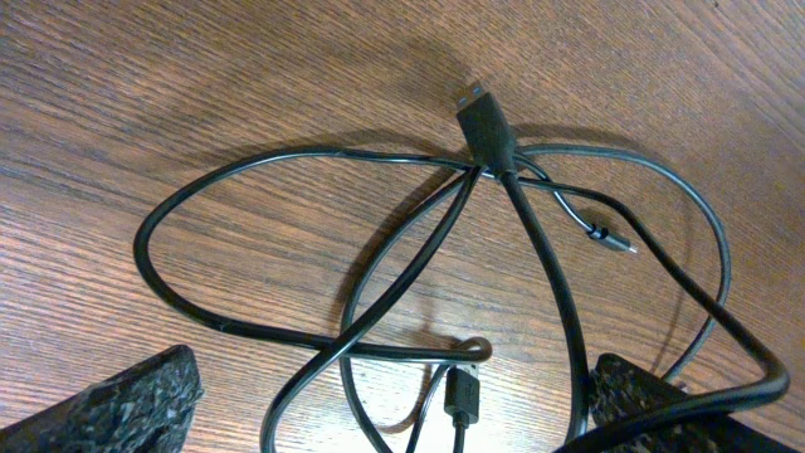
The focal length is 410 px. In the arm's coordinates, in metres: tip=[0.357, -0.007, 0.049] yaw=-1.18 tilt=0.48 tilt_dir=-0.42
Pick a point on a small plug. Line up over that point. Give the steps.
Small plug: pixel (462, 397)
Spot straight below the gripper: (342, 297)
Gap right in the picture ≈ 0.050 m
Gap up in the picture ≈ -0.047 m
Picture right, in the arm's axes = (cos(yaw), sin(yaw)) = (cos(-1.18), sin(-1.18)) = (0.381, -0.925)
Picture up, in the arm's axes = (-sin(yaw), cos(yaw)) = (0.925, 0.381)
Move = gap right × picture right + gap up × picture up = 0.050 × (0.381, -0.925) + (-0.047) × (0.925, 0.381) = (-0.024, -0.064) m
New position = tip + move = (0.357, -0.007) + (-0.024, -0.064) = (0.333, -0.071) m
Distance to move = √((-0.024)² + (-0.064)²) = 0.068 m
Lined up before the move (within 0.02 m)? 0.068 ≥ 0.02, so no
